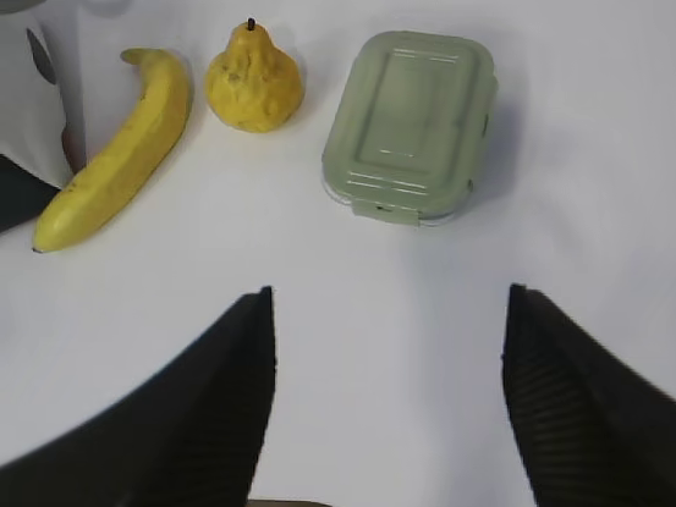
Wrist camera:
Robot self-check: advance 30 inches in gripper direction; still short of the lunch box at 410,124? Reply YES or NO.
NO.
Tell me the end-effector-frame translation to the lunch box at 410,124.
0.8 inches right, 1.7 inches down and 11.5 inches forward.
